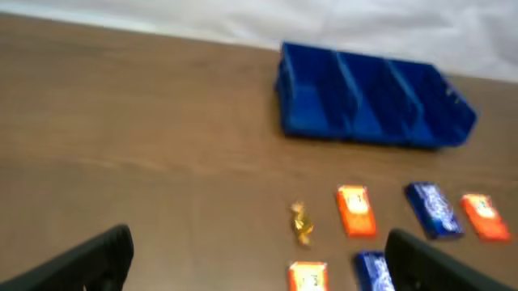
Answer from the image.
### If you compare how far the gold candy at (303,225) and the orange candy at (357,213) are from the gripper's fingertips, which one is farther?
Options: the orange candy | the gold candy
the orange candy

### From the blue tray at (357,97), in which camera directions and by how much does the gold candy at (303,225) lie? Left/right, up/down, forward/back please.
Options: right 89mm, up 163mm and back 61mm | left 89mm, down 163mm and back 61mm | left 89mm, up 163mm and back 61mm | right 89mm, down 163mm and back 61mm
left 89mm, down 163mm and back 61mm

